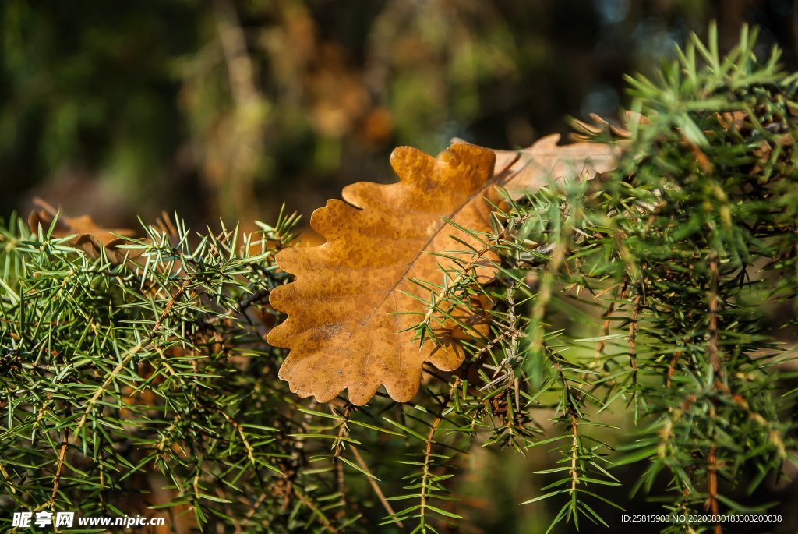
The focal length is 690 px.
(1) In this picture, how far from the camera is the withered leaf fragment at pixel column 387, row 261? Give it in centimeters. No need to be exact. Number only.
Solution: 19
